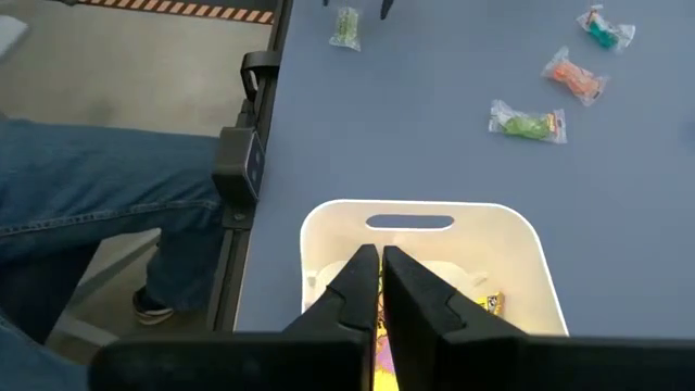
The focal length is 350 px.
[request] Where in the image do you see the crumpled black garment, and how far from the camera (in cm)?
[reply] No crumpled black garment in this image.
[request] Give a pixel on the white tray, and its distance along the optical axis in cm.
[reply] (418, 212), 21.4 centimetres
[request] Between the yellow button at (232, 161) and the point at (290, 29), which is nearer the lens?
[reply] Yellow button not found.
